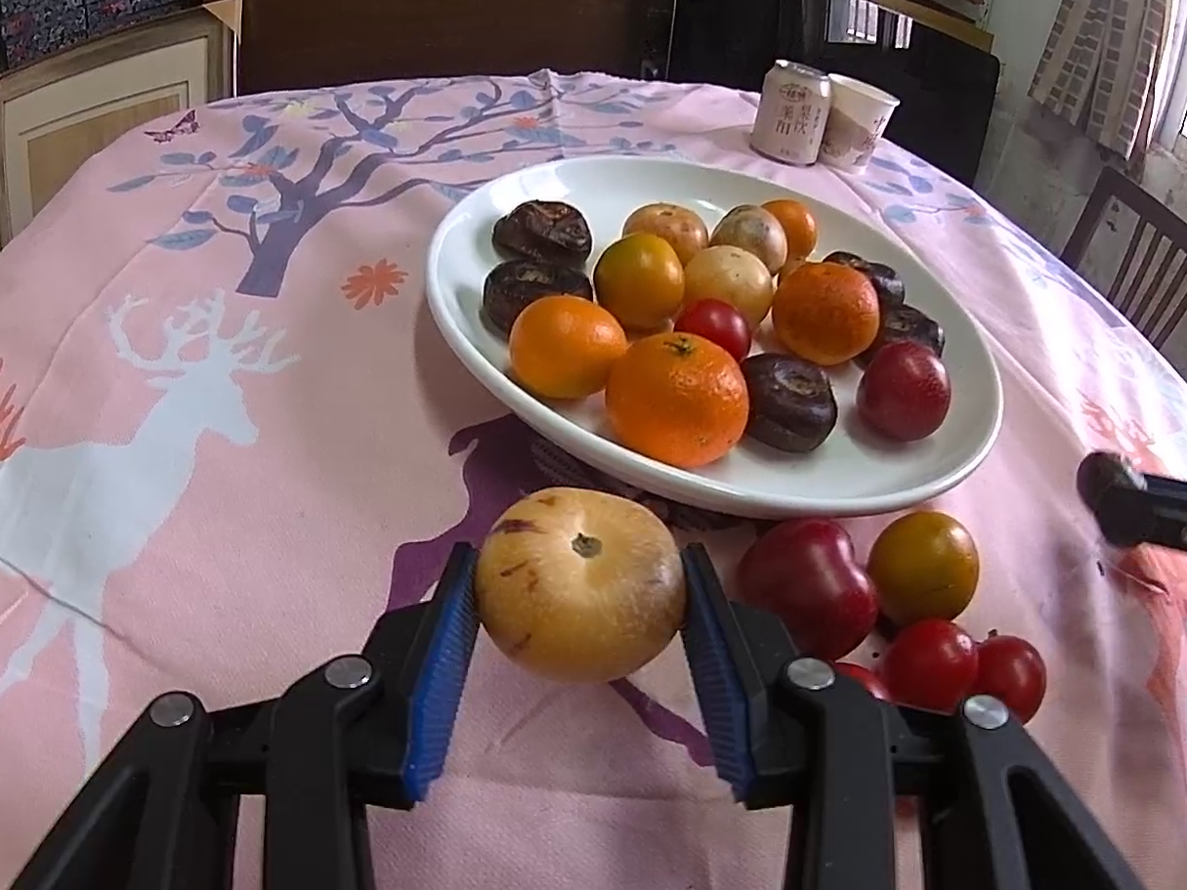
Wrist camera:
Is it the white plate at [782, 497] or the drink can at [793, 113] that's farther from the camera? The drink can is further.
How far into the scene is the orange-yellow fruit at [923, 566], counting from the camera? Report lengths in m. Somewhere near 0.149 m.
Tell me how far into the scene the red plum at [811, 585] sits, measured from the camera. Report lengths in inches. The depth is 5.5 in.
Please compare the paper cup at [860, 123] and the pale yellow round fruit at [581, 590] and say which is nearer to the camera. Closer: the pale yellow round fruit
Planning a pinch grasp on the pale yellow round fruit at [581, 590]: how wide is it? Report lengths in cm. 3.9 cm wide.
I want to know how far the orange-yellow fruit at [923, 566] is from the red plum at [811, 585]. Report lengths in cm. About 4.2 cm, straight-line.
